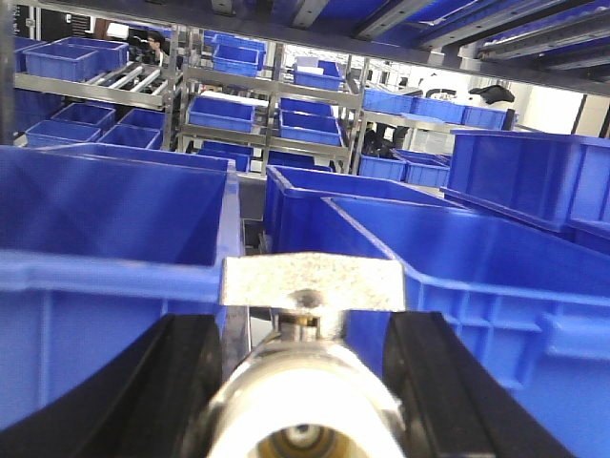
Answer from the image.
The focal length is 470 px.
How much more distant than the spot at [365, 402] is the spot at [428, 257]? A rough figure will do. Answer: about 28 in
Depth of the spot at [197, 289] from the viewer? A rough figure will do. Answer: about 11 in
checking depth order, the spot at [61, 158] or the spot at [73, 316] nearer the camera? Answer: the spot at [73, 316]
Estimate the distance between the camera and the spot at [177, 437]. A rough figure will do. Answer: about 3 in
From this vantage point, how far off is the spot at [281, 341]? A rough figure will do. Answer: about 4 in
